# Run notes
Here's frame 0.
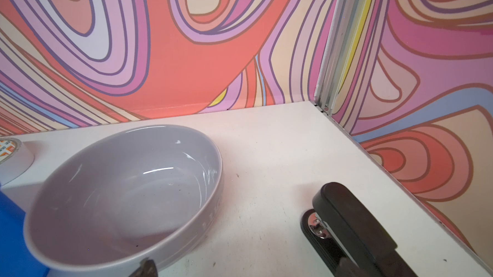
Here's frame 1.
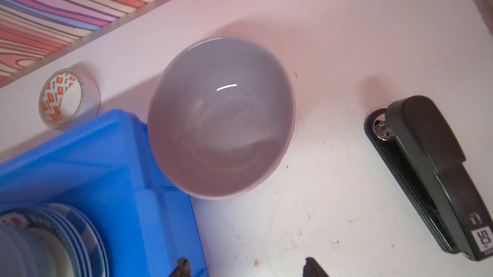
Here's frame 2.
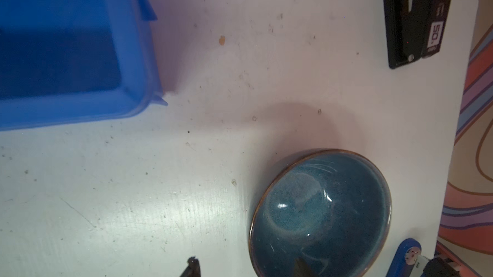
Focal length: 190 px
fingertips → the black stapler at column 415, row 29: 26.2 centimetres
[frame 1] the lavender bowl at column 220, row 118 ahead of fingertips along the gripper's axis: 19.1 centimetres
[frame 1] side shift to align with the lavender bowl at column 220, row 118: left 3.4 centimetres
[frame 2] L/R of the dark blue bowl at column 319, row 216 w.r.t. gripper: right
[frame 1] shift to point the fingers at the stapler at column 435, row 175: right 16.0 centimetres, up 0.9 centimetres
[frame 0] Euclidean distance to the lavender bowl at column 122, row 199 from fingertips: 20.7 centimetres
